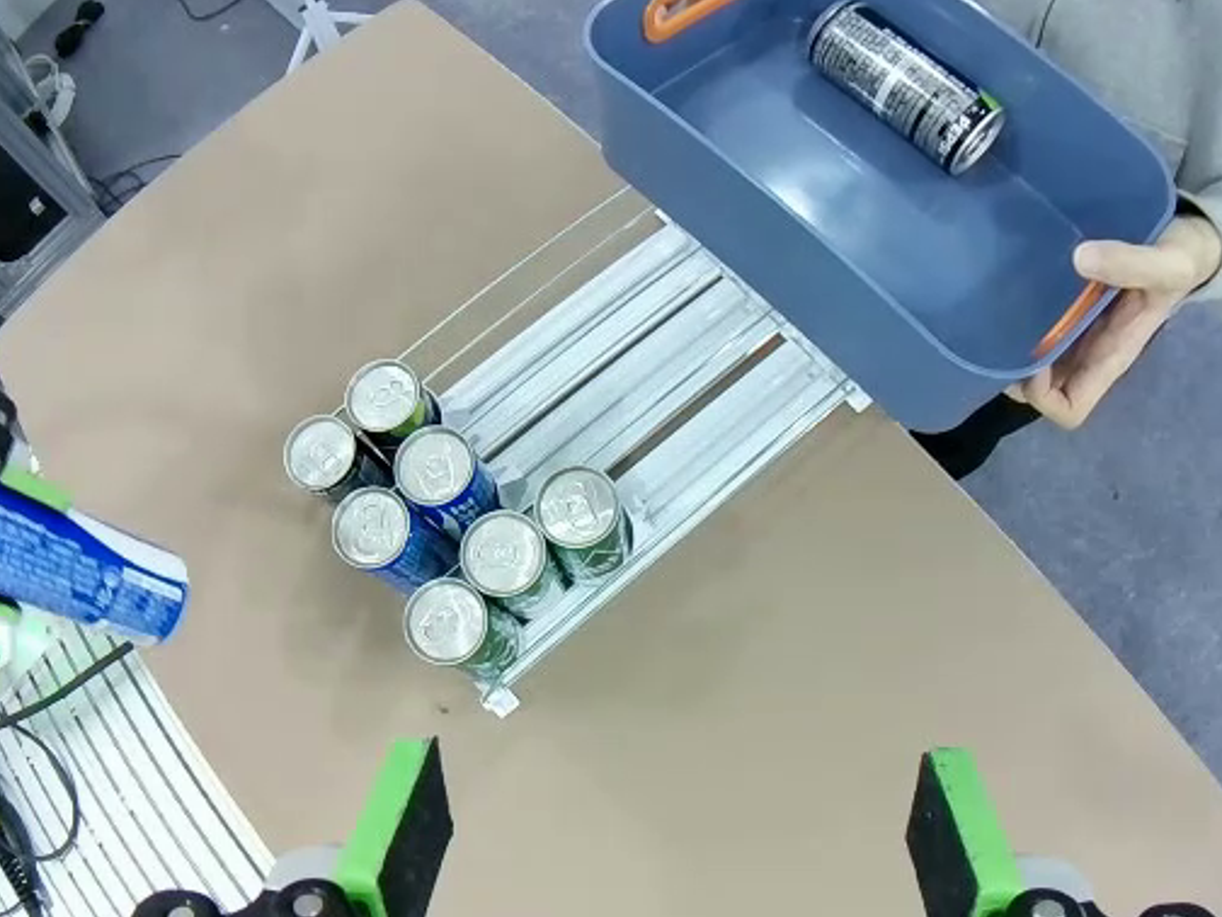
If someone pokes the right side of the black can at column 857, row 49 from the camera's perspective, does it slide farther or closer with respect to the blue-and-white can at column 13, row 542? closer
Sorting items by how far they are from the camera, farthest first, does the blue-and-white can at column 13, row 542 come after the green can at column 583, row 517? yes
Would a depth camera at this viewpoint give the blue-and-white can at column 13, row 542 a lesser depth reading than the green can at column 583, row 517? yes
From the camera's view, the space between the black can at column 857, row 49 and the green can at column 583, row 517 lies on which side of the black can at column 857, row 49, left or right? left
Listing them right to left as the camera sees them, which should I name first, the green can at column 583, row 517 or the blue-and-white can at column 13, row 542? the green can
